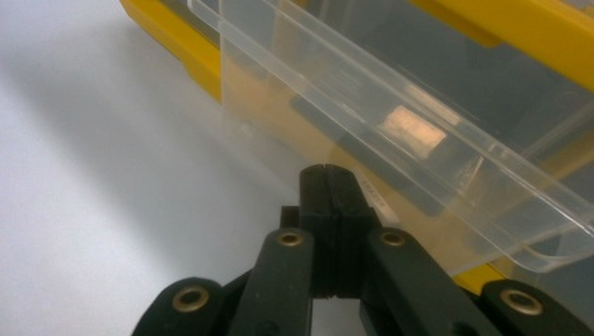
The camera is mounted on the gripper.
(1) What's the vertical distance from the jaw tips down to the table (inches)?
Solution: 2.1 in
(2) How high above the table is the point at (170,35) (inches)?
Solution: 0.9 in
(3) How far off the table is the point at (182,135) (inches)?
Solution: 0.0 in
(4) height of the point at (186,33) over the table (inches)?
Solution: 1.0 in
